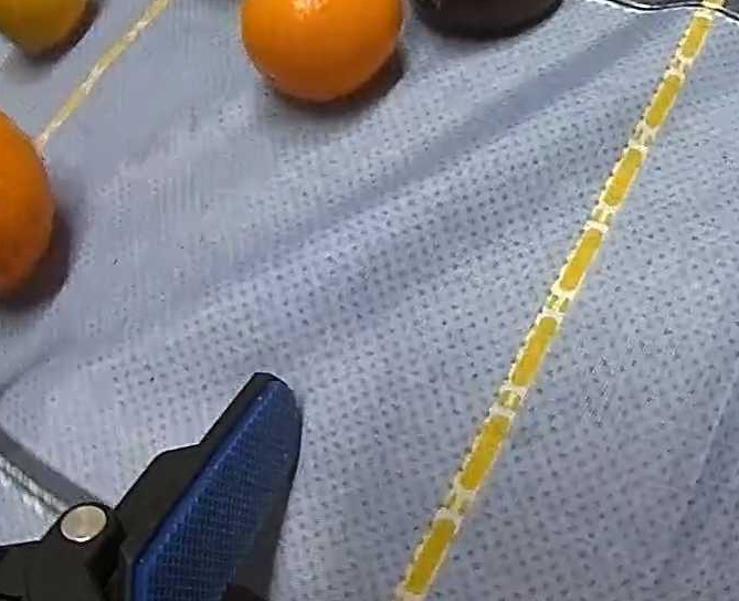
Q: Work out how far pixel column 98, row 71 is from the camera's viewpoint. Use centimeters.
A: 18.7 cm
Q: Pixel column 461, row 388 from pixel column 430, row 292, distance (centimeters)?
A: 2.0 cm
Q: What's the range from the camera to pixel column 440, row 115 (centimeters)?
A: 14.5 cm
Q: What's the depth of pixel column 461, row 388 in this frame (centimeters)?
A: 11.9 cm
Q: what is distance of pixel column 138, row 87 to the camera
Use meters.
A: 0.178 m
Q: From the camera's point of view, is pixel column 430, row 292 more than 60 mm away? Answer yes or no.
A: Yes
